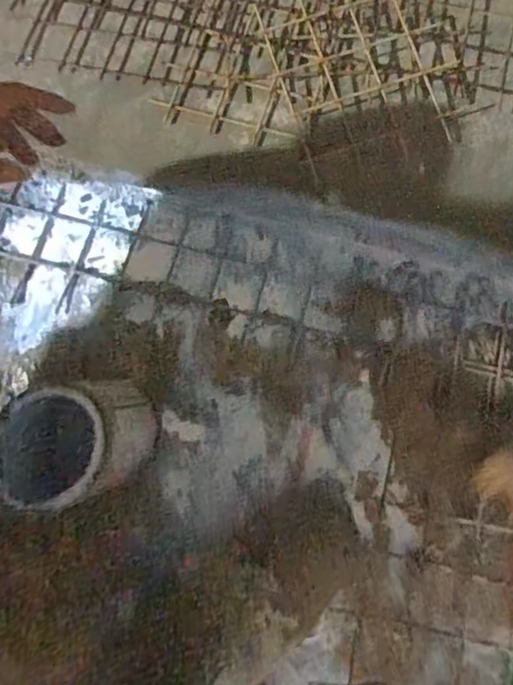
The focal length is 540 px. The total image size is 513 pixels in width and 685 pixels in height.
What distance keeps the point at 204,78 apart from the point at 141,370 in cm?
34.5

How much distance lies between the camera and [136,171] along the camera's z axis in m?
0.666

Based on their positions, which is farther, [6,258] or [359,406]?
[6,258]

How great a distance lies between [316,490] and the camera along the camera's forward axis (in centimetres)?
63.1

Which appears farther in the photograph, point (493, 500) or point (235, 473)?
point (235, 473)

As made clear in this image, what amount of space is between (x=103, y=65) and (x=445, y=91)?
42.6cm

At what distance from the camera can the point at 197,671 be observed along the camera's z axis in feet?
1.937

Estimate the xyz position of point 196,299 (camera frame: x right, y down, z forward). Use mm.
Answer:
(-62, -58, 665)

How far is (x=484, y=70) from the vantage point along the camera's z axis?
22.22 inches

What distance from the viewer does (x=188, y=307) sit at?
668 millimetres

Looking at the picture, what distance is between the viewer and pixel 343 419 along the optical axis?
0.637 m

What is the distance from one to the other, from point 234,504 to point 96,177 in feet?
1.313

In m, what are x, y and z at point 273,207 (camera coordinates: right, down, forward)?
(0.021, -0.160, 0.627)

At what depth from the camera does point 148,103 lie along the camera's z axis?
64.3 centimetres

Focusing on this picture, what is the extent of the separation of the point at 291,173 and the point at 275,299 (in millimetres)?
146

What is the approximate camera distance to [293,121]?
0.605 m

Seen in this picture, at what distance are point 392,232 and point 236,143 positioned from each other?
21.3 centimetres

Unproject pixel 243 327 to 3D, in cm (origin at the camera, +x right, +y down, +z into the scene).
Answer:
(-0.8, -2.6, 65.7)

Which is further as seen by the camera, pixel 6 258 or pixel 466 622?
pixel 6 258

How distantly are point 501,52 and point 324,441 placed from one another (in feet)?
1.650

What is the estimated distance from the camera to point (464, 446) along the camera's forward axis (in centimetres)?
60.2
